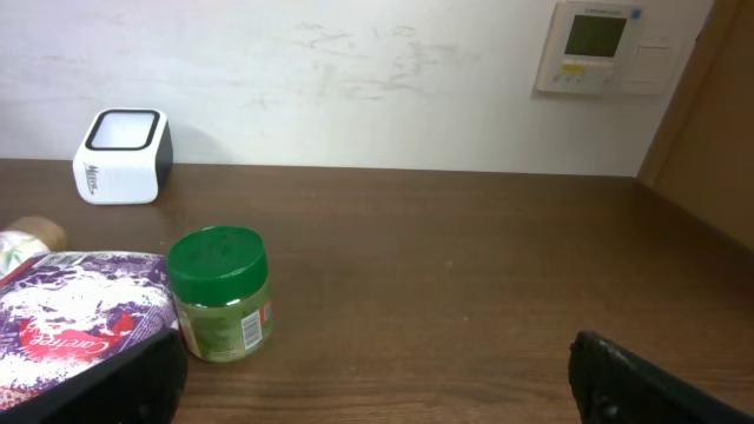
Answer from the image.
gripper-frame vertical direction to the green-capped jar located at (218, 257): down
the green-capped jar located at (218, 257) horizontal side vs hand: left
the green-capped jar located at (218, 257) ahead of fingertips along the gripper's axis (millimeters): 155
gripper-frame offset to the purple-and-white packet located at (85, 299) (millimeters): left: 191, down: 86, forward: 129
